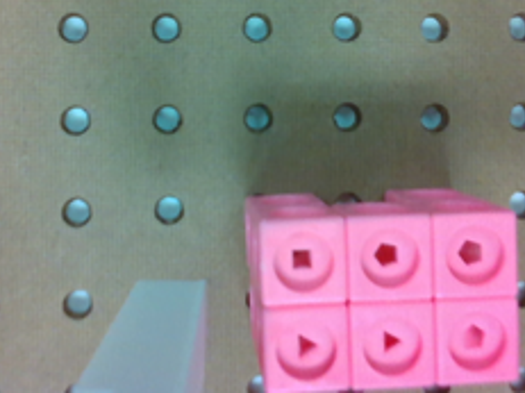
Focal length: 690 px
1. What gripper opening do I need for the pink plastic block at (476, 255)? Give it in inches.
0.7 inches.
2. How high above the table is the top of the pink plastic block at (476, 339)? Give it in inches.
1.6 inches.
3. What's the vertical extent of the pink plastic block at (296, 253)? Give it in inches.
1.6 inches.
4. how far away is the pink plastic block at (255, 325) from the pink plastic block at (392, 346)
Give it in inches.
1.5 inches.
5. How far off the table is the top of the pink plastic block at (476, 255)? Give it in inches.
1.6 inches.
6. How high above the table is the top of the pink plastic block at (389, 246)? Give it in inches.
1.6 inches.
